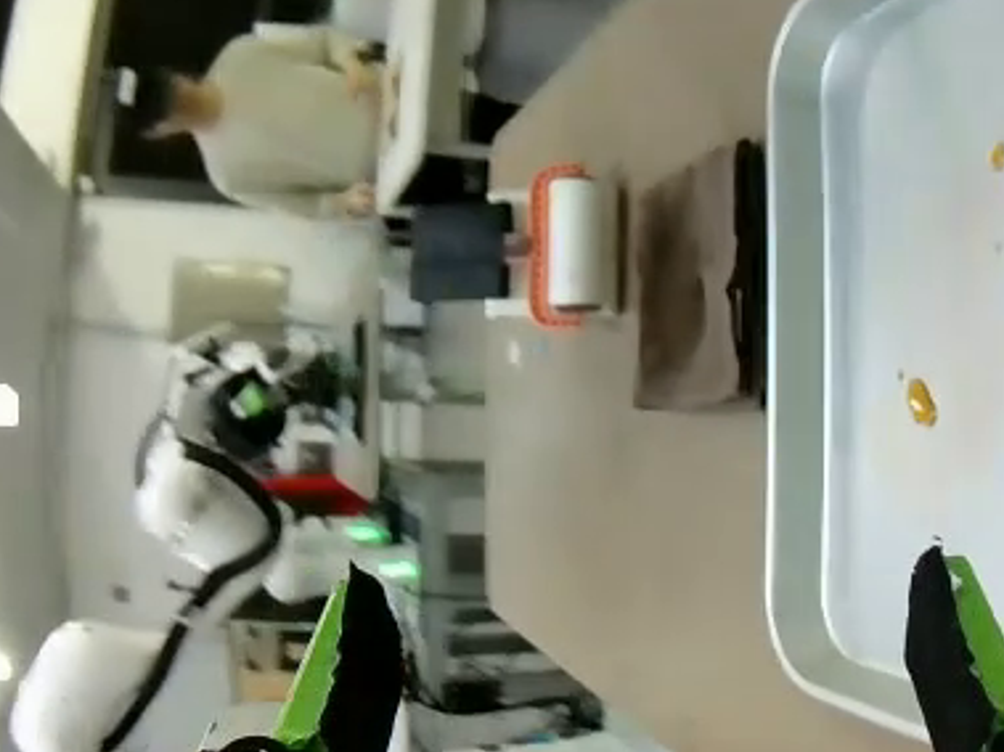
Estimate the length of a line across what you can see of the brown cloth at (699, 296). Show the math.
Real span ~ 16.2 cm
Endpoints: (697, 163), (701, 409)
Apparent span = sqrt((701 - 697)**2 + (409 - 163)**2) = 246 px
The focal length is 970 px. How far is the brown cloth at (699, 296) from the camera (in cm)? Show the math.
Depth = focal length * real span / apparent span = 970 * 16.2 / 246 = 63.9 cm
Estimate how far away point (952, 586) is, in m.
0.118
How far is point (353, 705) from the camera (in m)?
0.117
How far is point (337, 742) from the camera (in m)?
0.108
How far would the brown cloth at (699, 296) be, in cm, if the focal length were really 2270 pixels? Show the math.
Depth = focal length * real span / apparent span = 2270 * 16.2 / 246 = 149.5 cm
